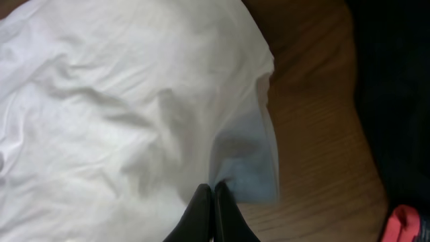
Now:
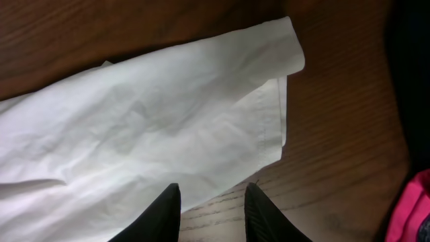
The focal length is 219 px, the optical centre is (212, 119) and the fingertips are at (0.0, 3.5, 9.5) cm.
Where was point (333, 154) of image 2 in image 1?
[324, 192]
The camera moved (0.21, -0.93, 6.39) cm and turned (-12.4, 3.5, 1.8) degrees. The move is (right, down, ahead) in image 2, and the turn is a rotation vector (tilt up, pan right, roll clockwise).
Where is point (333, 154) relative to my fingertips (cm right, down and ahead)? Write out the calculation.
Same point in image 1: (324, 192)
Lens distortion: small
With the camera's turn undone = (324, 192) rotated by (12.4, -3.5, -1.8) degrees = (305, 138)
Parallax in x = 305 - 333 = -28 px
Pixels from centre = 305 - 212 = 93 px
Depth = (focal length * move right - pixels from centre * move ahead) / parallax = (219 * 0.21 - 93 * 6.39) / (-28) = (45.99 - 594.27) / (-28) = -548.28 / (-28) = 19.6 cm
Right of the camera = (x - centre x) * depth / focal length = (333 - 212) * 19.6 / 219 = 10.8 cm
Down from the camera = (y - centre y) * depth / focal length = (154 - 119) * 19.6 / 219 = 3.1 cm
From the fingertips = (right, down, depth) - fingertips = (10.8, 3.1, 19.6) - (0.0, 3.5, 9.5) = (10.8, -0.4, 10.1) cm
Is that point where the fingertips would close? no
